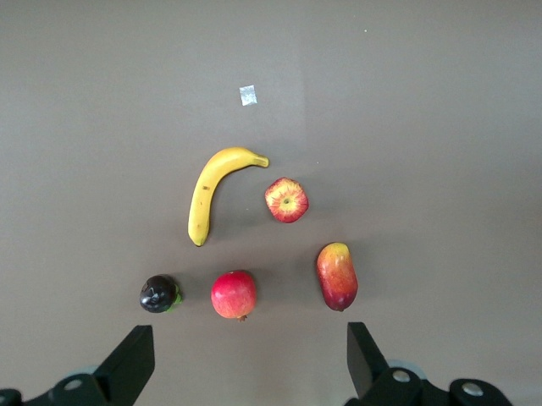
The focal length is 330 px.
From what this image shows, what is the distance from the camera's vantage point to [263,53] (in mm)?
527

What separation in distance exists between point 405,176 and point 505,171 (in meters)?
0.179

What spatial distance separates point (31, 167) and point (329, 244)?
529 millimetres

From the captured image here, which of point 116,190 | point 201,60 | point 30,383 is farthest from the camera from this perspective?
point 30,383

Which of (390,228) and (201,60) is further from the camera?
(390,228)

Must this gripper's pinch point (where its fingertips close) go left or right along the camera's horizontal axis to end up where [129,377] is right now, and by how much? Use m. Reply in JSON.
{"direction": "left", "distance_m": 0.046}

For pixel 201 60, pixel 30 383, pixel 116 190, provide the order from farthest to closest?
1. pixel 30 383
2. pixel 116 190
3. pixel 201 60

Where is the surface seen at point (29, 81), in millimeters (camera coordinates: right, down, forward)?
(-394, -202, 525)

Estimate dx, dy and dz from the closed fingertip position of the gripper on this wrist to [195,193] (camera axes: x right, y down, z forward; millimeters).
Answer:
(-118, -84, 374)

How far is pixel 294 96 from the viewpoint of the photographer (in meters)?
0.541

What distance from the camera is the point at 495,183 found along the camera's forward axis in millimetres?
576

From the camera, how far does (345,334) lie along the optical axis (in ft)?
2.053

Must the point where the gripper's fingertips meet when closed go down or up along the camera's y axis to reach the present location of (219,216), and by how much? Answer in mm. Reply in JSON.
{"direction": "up", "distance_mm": 46}

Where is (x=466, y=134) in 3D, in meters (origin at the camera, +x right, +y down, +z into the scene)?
(0.331, -0.125, 0.559)

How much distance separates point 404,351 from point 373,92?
0.490 meters

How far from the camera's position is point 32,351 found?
614mm

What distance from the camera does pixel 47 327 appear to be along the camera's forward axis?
60.7 centimetres

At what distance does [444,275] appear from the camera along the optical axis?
607 mm

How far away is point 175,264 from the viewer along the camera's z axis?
59.0 cm

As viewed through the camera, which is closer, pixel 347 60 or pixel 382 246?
pixel 347 60

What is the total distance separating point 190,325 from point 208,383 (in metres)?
0.130

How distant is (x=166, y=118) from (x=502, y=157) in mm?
581

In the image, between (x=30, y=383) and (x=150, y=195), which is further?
(x=30, y=383)

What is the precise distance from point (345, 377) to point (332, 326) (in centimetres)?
11.7

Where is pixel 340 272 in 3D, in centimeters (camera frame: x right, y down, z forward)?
(11.2, 11.0, 54.6)

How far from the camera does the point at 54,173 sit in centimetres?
55.4

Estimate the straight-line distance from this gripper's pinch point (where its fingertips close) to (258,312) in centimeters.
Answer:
46.8
